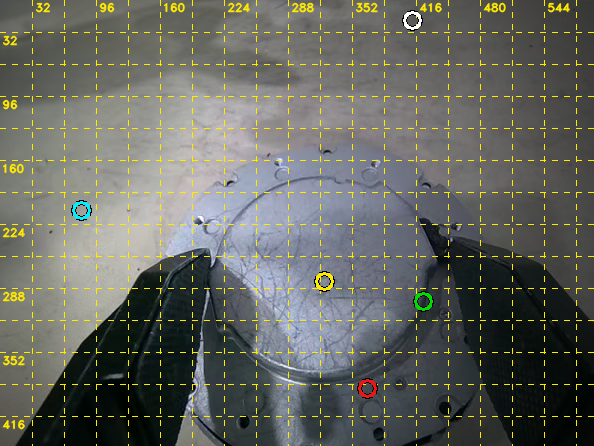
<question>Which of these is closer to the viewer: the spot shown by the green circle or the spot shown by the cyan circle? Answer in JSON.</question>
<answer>{"answer": "spot shown by the green circle"}</answer>
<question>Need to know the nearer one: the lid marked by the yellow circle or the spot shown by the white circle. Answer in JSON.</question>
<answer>{"answer": "lid marked by the yellow circle"}</answer>
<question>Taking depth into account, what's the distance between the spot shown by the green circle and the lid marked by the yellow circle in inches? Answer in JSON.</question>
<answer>{"answer_in": 1.0}</answer>
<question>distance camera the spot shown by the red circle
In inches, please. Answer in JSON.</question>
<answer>{"answer_in": 3.4}</answer>
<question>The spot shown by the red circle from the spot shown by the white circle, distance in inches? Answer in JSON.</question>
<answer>{"answer_in": 8.7}</answer>
